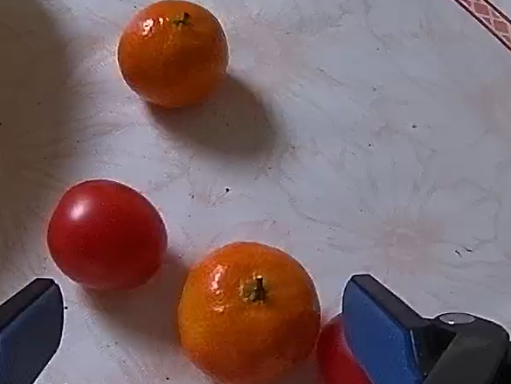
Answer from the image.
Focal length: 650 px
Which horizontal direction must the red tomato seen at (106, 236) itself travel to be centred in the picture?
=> right
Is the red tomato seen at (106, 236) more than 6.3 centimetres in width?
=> No
